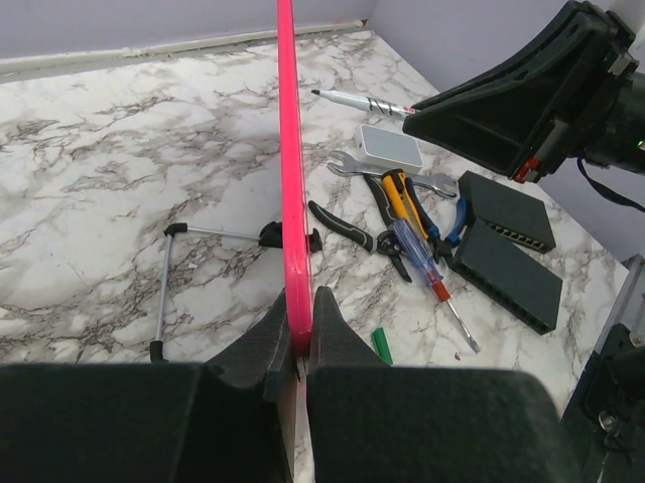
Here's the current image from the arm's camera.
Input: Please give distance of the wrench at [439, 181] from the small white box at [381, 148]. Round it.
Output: 0.12 metres
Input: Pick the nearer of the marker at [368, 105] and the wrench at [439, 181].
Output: the marker
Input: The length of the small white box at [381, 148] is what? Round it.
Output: 0.11 metres
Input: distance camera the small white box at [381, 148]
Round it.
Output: 0.60 metres
